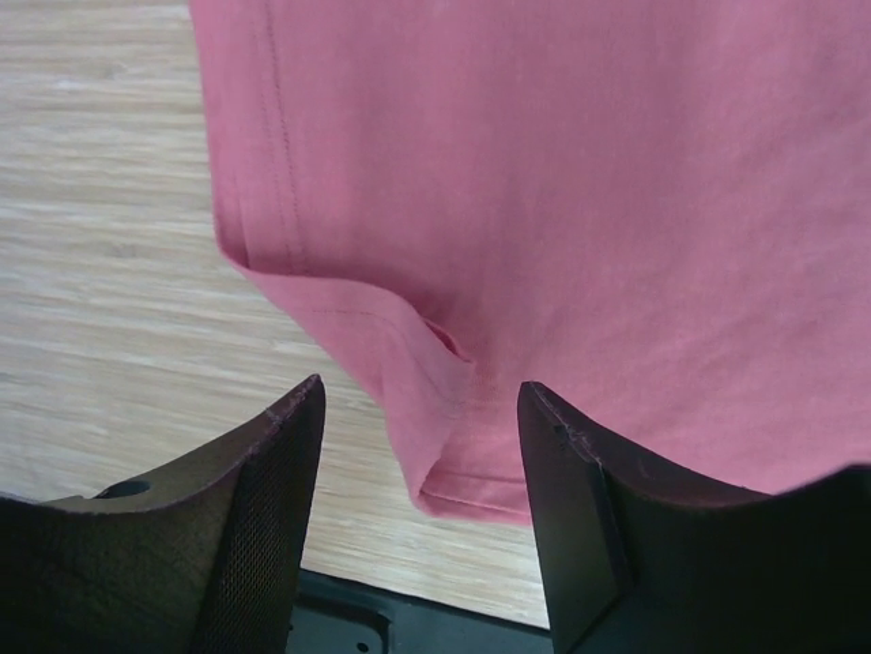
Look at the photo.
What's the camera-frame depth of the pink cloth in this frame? 6.4 inches
